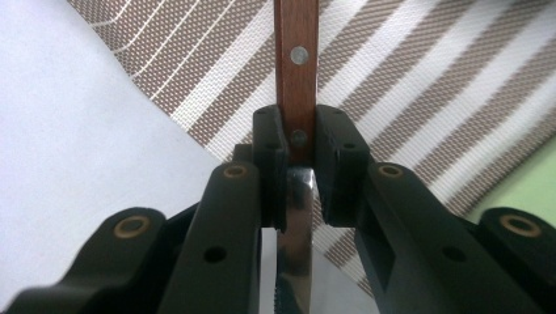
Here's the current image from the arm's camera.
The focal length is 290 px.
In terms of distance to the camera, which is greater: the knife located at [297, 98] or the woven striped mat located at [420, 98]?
The woven striped mat is deeper.
